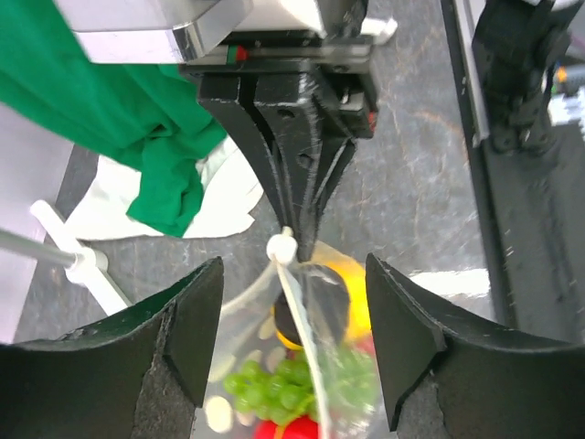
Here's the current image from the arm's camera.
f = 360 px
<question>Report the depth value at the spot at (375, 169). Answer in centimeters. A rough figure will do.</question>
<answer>~50 centimeters</answer>
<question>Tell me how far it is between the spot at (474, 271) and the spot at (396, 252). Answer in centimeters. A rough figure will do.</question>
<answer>~9 centimeters</answer>
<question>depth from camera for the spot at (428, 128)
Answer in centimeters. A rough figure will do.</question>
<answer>~50 centimeters</answer>
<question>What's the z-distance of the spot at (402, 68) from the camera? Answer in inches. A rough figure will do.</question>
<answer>~22 inches</answer>
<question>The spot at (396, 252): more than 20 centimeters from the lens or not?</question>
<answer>yes</answer>
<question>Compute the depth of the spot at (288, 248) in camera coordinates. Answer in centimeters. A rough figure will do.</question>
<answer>~20 centimeters</answer>
